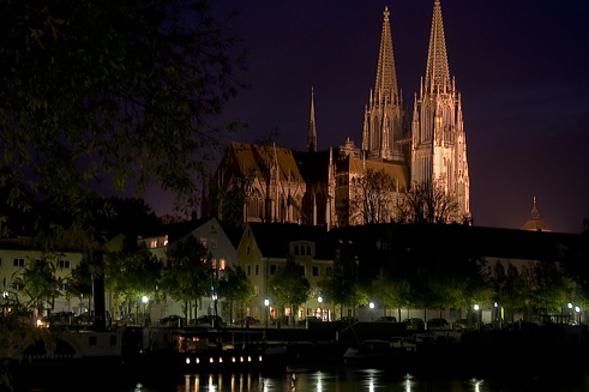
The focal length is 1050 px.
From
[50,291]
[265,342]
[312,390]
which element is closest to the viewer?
[50,291]

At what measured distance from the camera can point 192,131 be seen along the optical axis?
16292 mm

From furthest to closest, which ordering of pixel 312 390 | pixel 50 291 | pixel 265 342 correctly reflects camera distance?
pixel 265 342
pixel 312 390
pixel 50 291

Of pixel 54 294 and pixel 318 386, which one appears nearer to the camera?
pixel 54 294

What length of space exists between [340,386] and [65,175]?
141 ft

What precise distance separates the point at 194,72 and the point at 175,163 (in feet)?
4.75

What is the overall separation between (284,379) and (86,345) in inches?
454

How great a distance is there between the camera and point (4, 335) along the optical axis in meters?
15.2

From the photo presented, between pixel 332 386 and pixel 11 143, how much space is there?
1714 inches

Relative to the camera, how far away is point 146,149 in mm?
16249

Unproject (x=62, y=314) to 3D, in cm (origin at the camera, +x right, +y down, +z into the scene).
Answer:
(-1584, 812, 7141)

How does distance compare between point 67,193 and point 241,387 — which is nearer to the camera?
point 67,193

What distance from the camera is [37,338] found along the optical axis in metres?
16.1

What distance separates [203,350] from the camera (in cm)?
6613

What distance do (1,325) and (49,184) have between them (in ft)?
7.27

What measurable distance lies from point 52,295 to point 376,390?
4162 centimetres

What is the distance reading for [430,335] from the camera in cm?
7795

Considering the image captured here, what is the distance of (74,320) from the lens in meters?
66.4

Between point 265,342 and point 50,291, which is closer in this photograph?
point 50,291

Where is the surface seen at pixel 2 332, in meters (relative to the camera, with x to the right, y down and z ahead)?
(-4.26, 2.00, 15.24)

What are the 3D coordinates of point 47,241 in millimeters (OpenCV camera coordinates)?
(-3806, 702, 16089)

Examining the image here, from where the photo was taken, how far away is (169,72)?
15971mm

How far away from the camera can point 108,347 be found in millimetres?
59590
